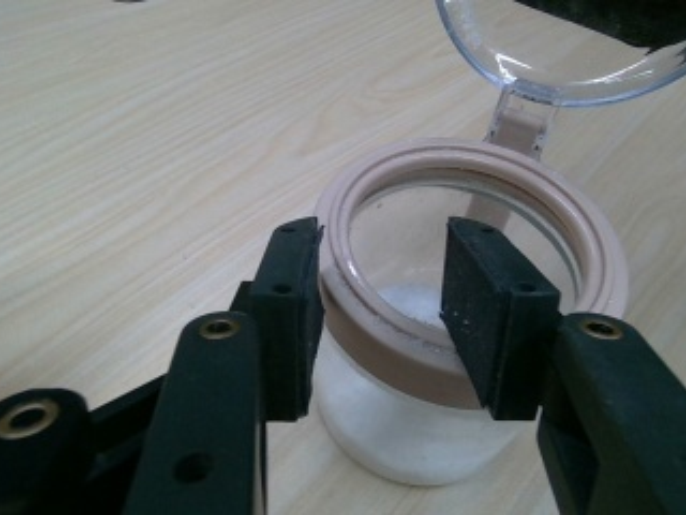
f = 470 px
Tell me the distance between the camera and the spot at (348, 436). I need it in millimeters. Tell me briefly. Answer: The depth of the spot at (348, 436) is 165 mm.
Find the distance between the spot at (344, 76) and the camera. I need it in millimeters. Use a full sentence. Answer: Measured from the camera, the spot at (344, 76) is 337 mm away.
Of the two, the spot at (61, 267) and the spot at (339, 239), which is closest to the camera? Use a full sentence. Answer: Of the spot at (61, 267) and the spot at (339, 239), the one in front from the camera's view is the spot at (339, 239).
How far from the spot at (526, 464) is the spot at (339, 239) (millimeters)? Use a full sentence. Answer: Measured point to point, the spot at (339, 239) and the spot at (526, 464) are 126 mm apart.
does the spot at (264, 104) sit further than 100 mm away from the lens Answer: yes
closest to cam between the spot at (526, 464) and the spot at (61, 174)? Use a full sentence. Answer: Looking at the spot at (526, 464) and the spot at (61, 174), what sits nearer the lens is the spot at (526, 464).
Using depth, how far is the spot at (61, 267) from the spot at (348, 436) (millimeters)? Use a full sentence. Answer: The distance from the spot at (61, 267) to the spot at (348, 436) is 158 mm.
